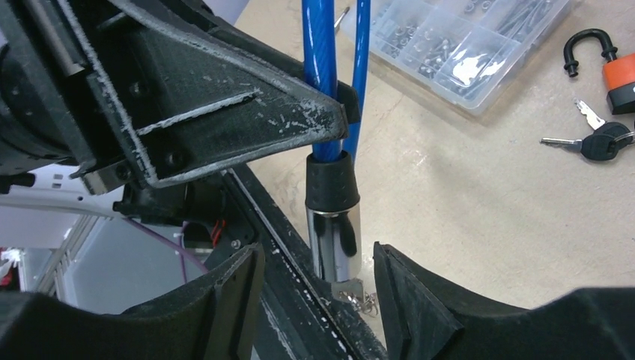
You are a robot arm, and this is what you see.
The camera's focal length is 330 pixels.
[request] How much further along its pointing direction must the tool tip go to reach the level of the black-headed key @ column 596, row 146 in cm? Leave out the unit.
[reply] 11.9
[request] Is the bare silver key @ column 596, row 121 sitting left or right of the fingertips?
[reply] right
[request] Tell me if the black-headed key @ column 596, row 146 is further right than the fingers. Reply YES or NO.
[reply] YES
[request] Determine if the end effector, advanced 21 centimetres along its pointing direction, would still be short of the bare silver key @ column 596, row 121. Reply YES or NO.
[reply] NO
